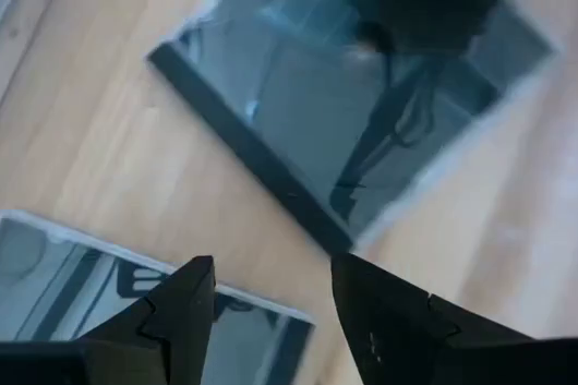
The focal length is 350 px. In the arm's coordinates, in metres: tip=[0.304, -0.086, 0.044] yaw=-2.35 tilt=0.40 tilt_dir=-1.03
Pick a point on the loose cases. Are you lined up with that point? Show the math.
Loose cases: at (345, 120)
Going straight down, the gripper lands at: (250, 247)
Gap right in the picture ≈ 0.044 m
Gap up in the picture ≈ 0.058 m
Picture right, in the arm's axes = (cos(yaw), sin(yaw)) = (cos(-2.35), sin(-2.35)) = (-0.703, -0.711)
Picture up, in the arm's axes = (-sin(yaw), cos(yaw)) = (0.711, -0.703)
Move = gap right × picture right + gap up × picture up = 0.044 × (-0.703, -0.711) + 0.058 × (0.711, -0.703) = (0.010, -0.072) m
Target = tip + move = (0.304, -0.086) + (0.010, -0.072) = (0.314, -0.158) m
Distance to move = √(0.010² + (-0.072)²) = 0.073 m
Lined up (within 0.02 m)? 0.073 ≥ 0.02, so no
